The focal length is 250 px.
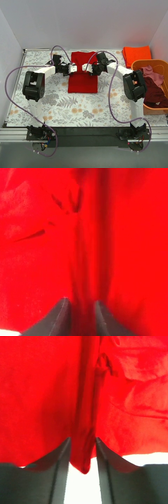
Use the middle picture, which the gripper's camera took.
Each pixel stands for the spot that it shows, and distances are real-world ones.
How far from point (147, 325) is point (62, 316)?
0.200ft

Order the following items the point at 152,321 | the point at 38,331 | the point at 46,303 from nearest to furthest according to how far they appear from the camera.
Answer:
the point at 38,331, the point at 152,321, the point at 46,303

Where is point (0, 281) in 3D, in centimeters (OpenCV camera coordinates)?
(-6.2, 2.2, 18.6)

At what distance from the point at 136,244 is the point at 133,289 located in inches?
1.08

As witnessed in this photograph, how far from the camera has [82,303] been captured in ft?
0.509

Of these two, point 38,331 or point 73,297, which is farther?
point 73,297

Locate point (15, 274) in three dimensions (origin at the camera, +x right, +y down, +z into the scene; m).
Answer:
(-0.050, 0.017, 0.183)

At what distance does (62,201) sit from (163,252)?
73 millimetres

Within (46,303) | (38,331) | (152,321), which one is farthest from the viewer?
(46,303)

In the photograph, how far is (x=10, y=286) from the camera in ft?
0.597

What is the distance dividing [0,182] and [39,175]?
3.8 cm

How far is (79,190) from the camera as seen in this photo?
0.552 feet

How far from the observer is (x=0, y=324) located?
0.580 ft

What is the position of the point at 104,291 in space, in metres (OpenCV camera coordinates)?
(0.012, 0.024, 0.153)

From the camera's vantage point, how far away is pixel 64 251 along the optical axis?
0.166m

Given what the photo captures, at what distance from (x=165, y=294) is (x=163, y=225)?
0.136 feet

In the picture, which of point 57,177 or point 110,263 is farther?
point 57,177

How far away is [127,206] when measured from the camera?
16.0cm

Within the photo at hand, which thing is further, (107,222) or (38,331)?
(107,222)

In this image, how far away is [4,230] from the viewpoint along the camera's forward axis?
0.184 meters

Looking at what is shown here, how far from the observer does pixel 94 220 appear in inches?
6.34

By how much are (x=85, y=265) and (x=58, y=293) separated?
2.6 centimetres

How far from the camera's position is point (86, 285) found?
156mm
